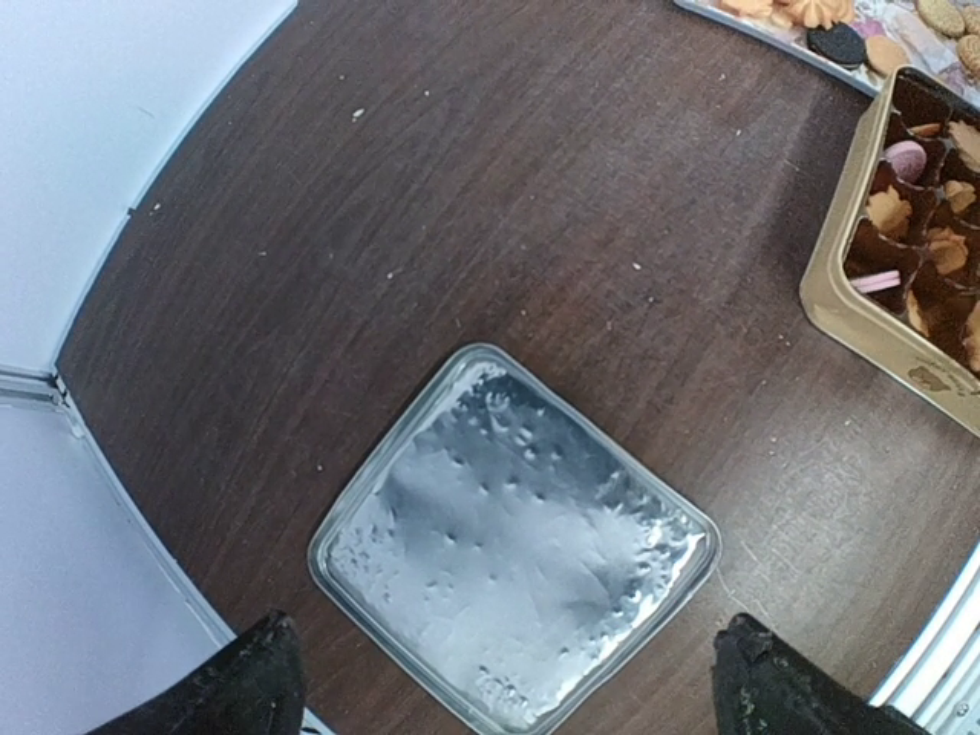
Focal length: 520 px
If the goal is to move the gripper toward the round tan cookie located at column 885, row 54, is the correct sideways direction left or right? right
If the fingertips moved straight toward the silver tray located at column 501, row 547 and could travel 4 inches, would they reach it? nope
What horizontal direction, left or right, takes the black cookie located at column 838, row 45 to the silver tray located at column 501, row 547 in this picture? left
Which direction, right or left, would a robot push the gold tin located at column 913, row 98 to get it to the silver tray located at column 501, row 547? left
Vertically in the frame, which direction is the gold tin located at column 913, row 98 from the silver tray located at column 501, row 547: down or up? up
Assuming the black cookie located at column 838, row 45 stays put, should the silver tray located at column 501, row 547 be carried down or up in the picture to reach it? up
